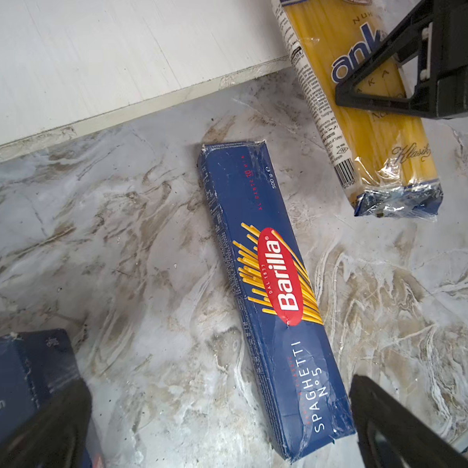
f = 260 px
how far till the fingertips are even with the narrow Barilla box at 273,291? Around 0.123 m.
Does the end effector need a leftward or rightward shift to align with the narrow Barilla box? Right.
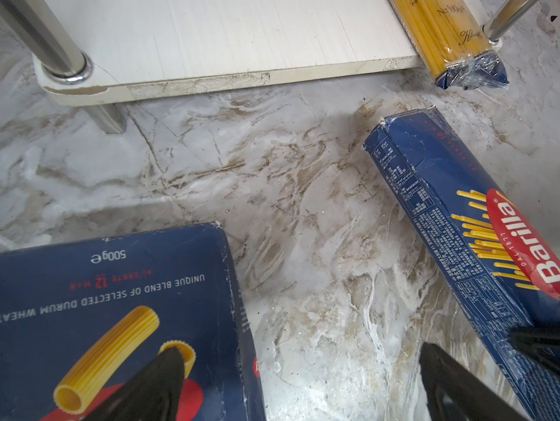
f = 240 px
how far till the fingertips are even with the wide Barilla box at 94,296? Around 0.046 m.
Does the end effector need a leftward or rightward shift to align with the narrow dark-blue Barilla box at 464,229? Right.
